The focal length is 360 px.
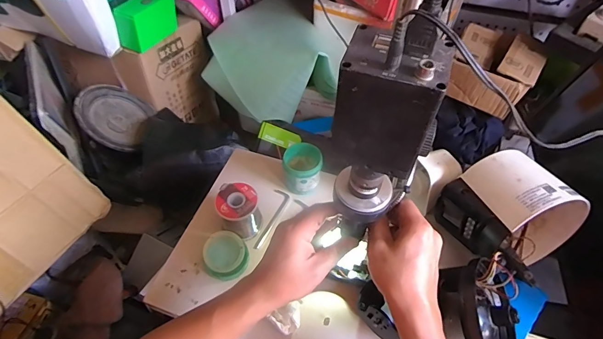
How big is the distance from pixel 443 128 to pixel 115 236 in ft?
3.059

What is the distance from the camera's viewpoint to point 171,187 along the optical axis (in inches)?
35.55

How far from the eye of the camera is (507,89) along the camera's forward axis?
0.873 meters

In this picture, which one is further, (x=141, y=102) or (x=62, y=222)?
(x=141, y=102)

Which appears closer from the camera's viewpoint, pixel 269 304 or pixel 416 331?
pixel 416 331

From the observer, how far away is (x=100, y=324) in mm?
740

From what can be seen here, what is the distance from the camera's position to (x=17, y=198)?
670 mm

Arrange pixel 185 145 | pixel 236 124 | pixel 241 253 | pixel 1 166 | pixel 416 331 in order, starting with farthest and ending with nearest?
pixel 236 124, pixel 185 145, pixel 1 166, pixel 241 253, pixel 416 331

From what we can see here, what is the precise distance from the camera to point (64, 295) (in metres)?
0.877

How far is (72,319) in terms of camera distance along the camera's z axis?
0.716 m

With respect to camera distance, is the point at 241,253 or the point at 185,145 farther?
the point at 185,145

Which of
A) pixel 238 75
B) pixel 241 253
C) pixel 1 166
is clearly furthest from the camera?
pixel 238 75

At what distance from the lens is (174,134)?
88.6 cm

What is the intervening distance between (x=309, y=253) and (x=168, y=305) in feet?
0.812

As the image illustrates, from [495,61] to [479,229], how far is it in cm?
62.9

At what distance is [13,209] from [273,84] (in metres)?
0.605

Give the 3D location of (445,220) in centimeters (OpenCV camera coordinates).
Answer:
(20.9, 7.4, 52.5)

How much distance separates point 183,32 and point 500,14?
1038 millimetres

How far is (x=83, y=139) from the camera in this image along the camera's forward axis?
0.943 m

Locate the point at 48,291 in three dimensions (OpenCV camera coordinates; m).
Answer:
(-0.588, 0.284, 0.839)

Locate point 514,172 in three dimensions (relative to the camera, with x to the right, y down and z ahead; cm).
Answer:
(27.0, 0.4, 45.8)

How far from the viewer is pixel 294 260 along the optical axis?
15.13 inches

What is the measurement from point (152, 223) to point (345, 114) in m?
0.830
